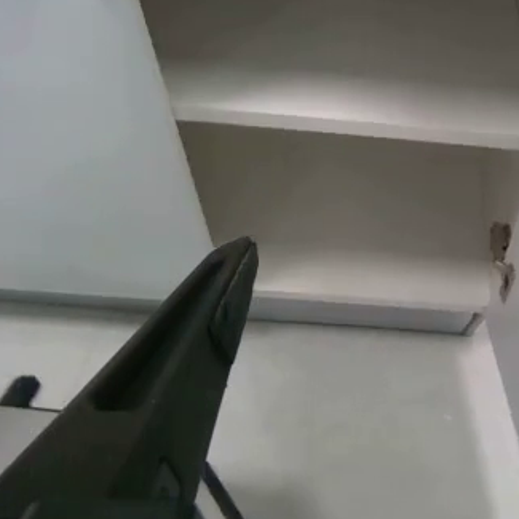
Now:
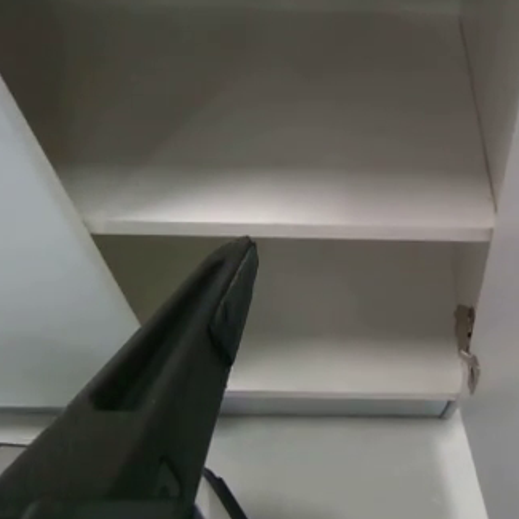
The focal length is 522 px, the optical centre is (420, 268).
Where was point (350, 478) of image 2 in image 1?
[378, 380]
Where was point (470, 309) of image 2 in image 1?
[507, 225]
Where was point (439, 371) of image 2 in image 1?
[470, 286]
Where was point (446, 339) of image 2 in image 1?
[480, 254]
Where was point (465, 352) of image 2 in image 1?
[500, 262]
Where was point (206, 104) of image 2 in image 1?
[270, 14]
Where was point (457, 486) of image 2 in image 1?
[476, 391]
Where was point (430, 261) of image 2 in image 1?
[458, 188]
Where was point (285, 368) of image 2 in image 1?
[324, 274]
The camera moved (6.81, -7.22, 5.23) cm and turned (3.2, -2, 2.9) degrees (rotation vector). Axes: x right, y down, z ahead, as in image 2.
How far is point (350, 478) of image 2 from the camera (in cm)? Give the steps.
In image 1: (378, 380)
Lens distortion: small
With the camera's turn undone = (378, 380) rotated by (-3.2, 2, -2.9) degrees = (402, 412)
Disparity in y = 412 - 478 = -66 px
Pixels from centre = 412 - 268 = 144 px
Depth = (focal length * move down - pixels from centre * move ahead) / disparity = (522 * (-7.22) - 144 * 5.23) / (-66) = (-3768.84 - 753.12) / (-66) = -4521.96 / (-66) = 68.5 cm
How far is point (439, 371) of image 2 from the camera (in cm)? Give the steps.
In image 1: (470, 286)
Lens distortion: small
With the camera's turn undone = (470, 286) rotated by (-3.2, 2, -2.9) degrees = (490, 312)
Disparity in y = 312 - 371 = -59 px
Pixels from centre = 312 - 268 = 44 px
Depth = (focal length * move down - pixels from centre * move ahead) / disparity = (522 * (-7.22) - 44 * 5.23) / (-59) = (-3768.84 - 230.12) / (-59) = -3998.96 / (-59) = 67.8 cm
